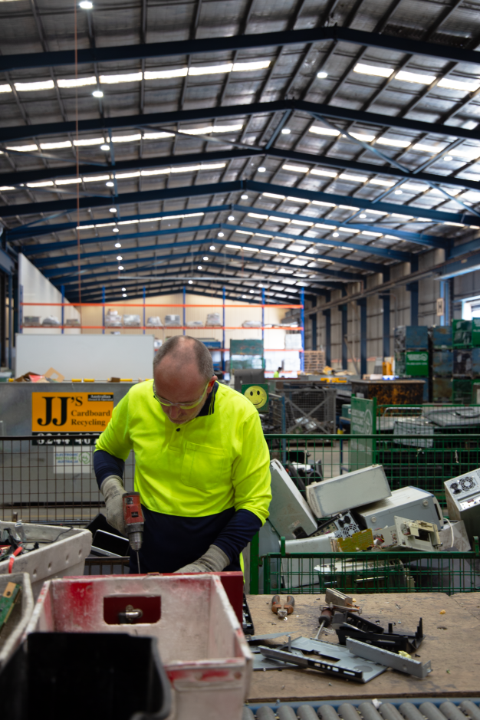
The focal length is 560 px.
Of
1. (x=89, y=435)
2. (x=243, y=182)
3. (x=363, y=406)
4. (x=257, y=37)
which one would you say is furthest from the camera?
(x=243, y=182)

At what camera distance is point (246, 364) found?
19146mm

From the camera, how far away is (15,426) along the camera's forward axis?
6.30 meters

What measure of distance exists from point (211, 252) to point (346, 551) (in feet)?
88.3

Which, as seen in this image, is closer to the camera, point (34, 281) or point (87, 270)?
point (34, 281)

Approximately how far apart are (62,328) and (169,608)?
21.3 meters

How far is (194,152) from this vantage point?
51.9ft

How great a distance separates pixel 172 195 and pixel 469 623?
16.9 meters

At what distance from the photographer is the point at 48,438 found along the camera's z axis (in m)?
4.20

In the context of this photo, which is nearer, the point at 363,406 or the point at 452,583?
the point at 452,583

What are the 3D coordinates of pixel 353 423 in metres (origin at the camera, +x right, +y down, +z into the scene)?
(1.37, 0.77, 6.79)

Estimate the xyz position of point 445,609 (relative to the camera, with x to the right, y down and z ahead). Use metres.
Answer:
(0.90, 1.10, 2.49)

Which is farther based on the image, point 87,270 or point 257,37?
point 87,270

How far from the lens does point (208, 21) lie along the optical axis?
934cm

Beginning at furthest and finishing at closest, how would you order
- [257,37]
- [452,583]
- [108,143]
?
[108,143] → [257,37] → [452,583]

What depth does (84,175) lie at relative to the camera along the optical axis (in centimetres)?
1462

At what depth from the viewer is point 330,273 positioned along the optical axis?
3038cm

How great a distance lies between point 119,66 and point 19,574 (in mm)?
10552

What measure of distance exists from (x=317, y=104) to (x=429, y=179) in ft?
14.9

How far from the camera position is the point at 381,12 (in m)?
10.0

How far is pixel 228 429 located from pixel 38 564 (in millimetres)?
832

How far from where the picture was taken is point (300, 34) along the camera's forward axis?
10.1 m

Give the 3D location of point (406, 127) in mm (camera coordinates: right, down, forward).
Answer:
(3862, -5382, 13019)
